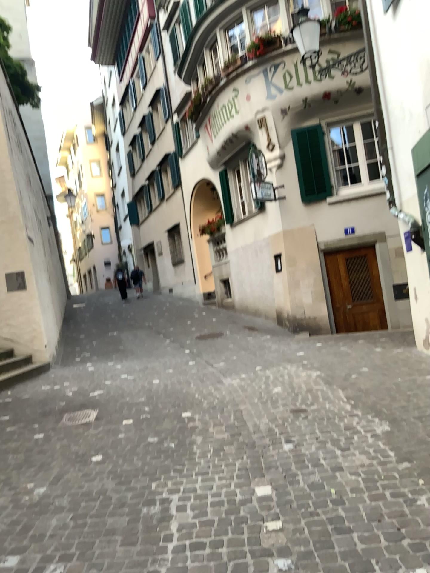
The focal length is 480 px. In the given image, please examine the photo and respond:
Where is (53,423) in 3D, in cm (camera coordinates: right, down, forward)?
(-162, 145, 484)

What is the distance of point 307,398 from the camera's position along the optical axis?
4.77 meters

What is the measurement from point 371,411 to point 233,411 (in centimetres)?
133

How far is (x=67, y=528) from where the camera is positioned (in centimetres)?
267

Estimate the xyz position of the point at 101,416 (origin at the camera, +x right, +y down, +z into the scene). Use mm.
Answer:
(-1164, 1400, 4914)

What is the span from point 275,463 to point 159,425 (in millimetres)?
1526

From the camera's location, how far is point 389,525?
2.35 metres

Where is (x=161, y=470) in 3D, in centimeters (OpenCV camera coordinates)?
(-37, 134, 337)

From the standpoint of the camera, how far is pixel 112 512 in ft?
9.21

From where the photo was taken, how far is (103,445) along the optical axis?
4.01m

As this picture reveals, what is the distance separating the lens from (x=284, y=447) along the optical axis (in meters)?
3.53

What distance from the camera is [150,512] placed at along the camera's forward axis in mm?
2762

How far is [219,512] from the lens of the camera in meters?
2.68

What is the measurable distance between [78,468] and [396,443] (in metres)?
2.30

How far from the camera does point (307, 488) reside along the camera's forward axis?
2.83 m
